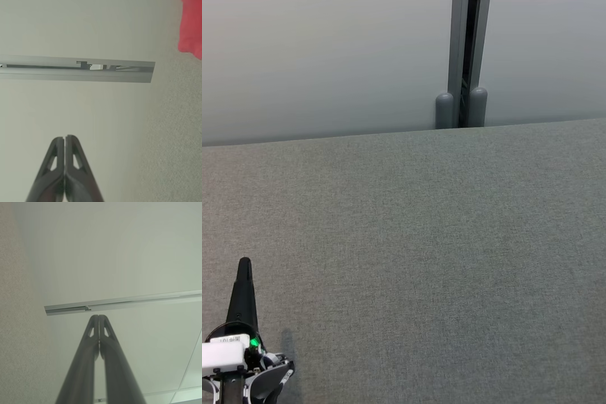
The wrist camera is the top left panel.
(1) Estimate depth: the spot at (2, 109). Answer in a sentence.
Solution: Looking through the camera, the spot at (2, 109) is about 73.6 centimetres away.
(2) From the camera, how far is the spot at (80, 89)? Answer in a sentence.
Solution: The range from the camera to the spot at (80, 89) is 74.2 centimetres.
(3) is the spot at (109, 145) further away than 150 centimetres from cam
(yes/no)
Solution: No.
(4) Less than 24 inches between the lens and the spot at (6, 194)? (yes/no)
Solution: No.
